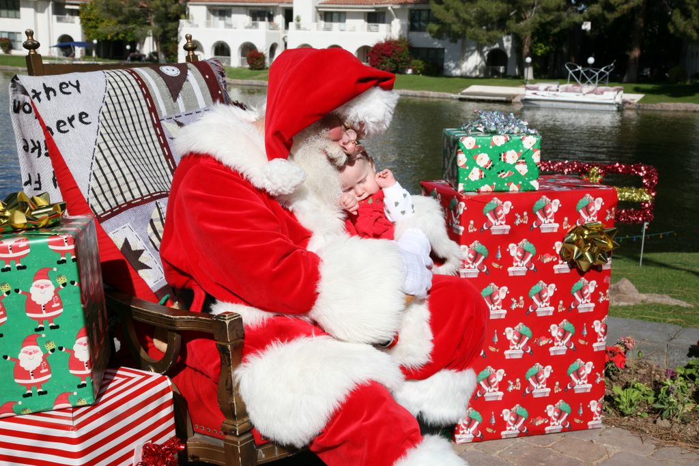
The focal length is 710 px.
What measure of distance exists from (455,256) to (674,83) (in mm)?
32580

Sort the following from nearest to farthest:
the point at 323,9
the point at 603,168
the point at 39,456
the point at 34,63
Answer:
the point at 39,456
the point at 34,63
the point at 603,168
the point at 323,9

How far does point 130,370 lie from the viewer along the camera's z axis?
216 centimetres

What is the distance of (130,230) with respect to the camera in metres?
2.70

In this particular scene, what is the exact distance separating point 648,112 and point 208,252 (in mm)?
25886

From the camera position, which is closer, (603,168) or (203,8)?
(603,168)

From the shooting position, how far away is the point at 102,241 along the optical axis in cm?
252

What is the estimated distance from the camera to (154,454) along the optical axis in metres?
1.99

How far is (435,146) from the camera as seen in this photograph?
15289mm

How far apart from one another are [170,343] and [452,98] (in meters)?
27.7

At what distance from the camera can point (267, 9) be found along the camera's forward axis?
43.8 m

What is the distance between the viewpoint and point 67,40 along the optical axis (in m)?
50.7

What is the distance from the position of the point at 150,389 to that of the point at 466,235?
4.43 feet

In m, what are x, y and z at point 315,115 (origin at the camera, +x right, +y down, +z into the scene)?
(-0.11, -0.37, 2.24)

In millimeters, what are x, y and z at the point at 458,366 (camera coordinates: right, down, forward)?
(392, 479, 2543)

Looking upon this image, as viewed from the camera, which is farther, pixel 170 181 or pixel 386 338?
pixel 170 181

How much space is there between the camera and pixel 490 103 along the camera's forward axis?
27219 mm

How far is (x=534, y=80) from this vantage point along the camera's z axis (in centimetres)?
3403

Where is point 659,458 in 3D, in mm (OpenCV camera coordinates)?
(1253, 910, 2855)

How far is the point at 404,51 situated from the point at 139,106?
117 feet

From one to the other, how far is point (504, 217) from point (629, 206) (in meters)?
9.32

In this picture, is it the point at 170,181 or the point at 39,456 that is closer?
the point at 39,456

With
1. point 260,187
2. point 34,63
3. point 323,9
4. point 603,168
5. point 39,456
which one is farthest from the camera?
point 323,9
